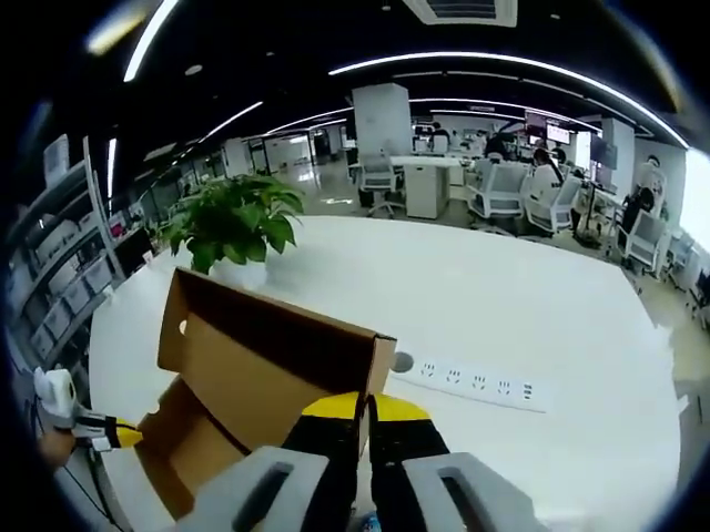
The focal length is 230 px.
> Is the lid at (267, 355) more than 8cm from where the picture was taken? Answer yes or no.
yes
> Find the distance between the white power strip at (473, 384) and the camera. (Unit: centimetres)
30.4
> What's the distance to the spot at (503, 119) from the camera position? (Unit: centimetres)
403.6
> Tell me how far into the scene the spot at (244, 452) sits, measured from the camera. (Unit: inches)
9.1
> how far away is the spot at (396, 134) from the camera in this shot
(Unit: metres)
4.242
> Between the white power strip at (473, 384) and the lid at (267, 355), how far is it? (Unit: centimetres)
28.6
